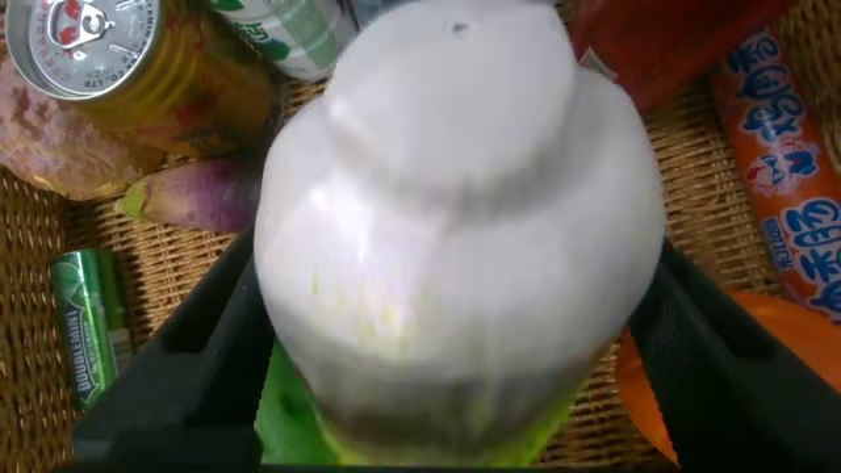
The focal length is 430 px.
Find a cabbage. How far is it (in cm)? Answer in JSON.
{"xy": [452, 225], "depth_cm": 6.5}
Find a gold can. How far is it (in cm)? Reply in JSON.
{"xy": [107, 53], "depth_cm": 15.0}
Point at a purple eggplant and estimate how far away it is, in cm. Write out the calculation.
Location: (197, 197)
Opposite edges: (186, 226), (190, 163)
Apparent size = sqrt((190 - 186)^2 + (226 - 163)^2) = 63 px
True size ≈ 3.2 cm
Distance from the camera = focal length * true size / apparent size = 430 * 3.2 / 63 = 21.8 cm
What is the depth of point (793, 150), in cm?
17.1
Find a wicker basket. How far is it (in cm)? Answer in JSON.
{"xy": [38, 434], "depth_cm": 20.5}
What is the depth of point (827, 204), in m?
0.17
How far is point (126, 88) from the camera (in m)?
0.15
